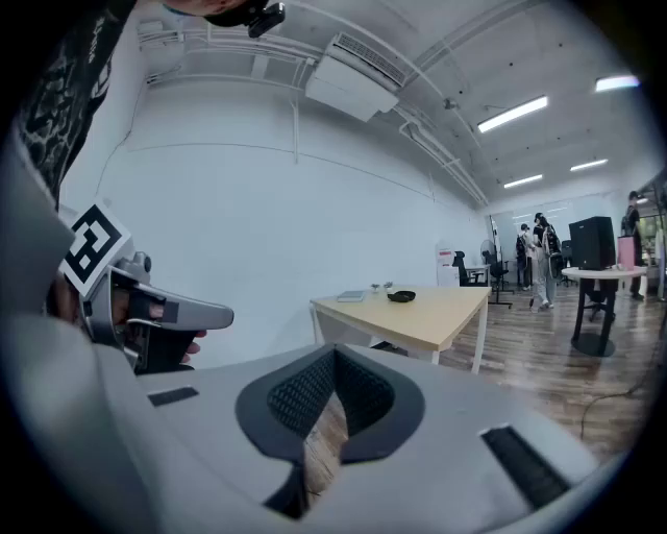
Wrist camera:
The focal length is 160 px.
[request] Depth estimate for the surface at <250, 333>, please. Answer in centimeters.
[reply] 105.7 centimeters.
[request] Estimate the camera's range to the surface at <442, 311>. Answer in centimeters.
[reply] 63.7 centimeters.
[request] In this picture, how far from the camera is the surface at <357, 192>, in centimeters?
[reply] 169.2 centimeters.
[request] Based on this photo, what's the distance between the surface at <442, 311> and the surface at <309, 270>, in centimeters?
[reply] 101.9 centimeters.
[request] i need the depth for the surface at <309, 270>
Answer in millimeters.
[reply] 1333 millimeters.
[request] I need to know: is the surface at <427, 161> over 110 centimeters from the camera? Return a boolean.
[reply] True
